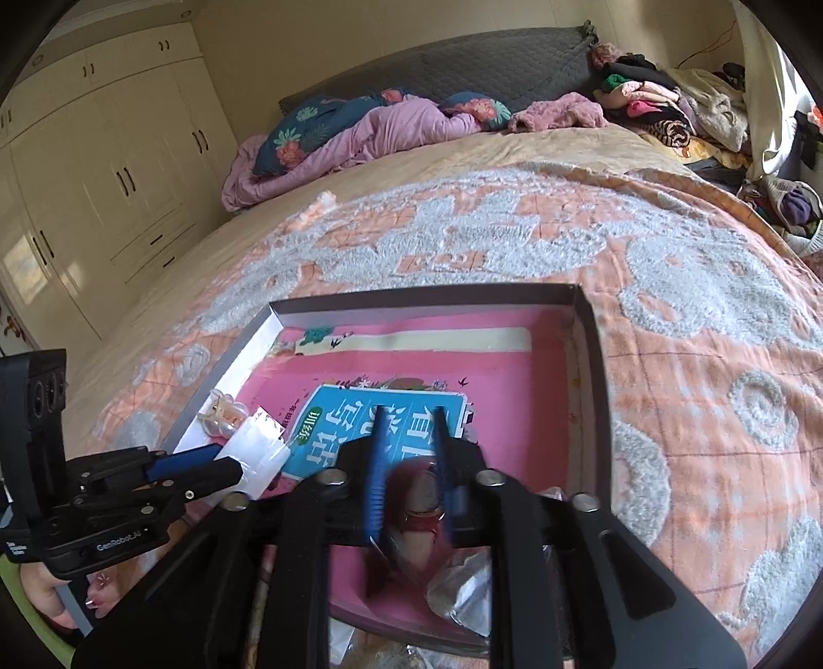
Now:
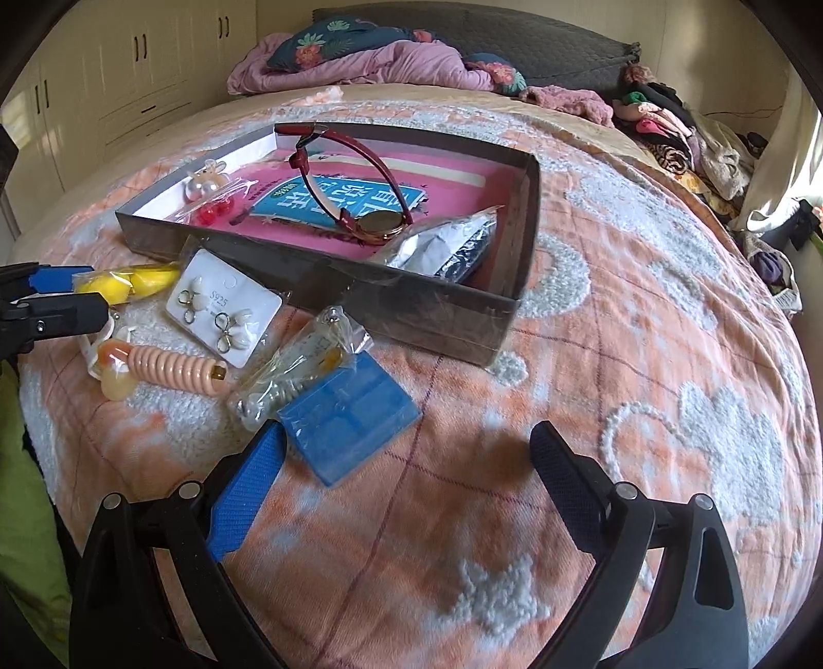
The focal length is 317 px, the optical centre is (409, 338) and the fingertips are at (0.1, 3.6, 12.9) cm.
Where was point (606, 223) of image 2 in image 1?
[676, 345]
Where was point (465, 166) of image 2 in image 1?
[502, 320]
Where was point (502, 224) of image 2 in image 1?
[566, 423]
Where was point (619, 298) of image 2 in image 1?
[701, 497]
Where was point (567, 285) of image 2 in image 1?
[645, 513]
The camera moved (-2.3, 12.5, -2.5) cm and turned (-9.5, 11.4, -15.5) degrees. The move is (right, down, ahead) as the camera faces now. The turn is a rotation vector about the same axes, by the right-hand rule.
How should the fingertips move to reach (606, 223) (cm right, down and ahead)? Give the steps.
Match in image 1: (676, 345)
Lens distortion: too large to triangulate
Depth by eye: about 23.5 cm
Right of the camera: about 18.0 cm
Down from the camera: about -10.5 cm
Offset = (right, down, depth) - fingertips = (18.0, -10.5, 23.5) - (0.1, 3.6, 12.9) = (17.9, -14.1, 10.6) cm
Between the fingers? no
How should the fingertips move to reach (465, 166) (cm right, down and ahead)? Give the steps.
Match in image 1: (502, 320)
Lens distortion: too large to triangulate
Depth by eye: about 26.8 cm
Right of the camera: about 5.4 cm
Down from the camera: about -16.4 cm
Offset = (right, down, depth) - fingertips = (5.4, -16.4, 26.8) - (0.1, 3.6, 12.9) = (5.3, -20.0, 13.9) cm
Between the fingers? no
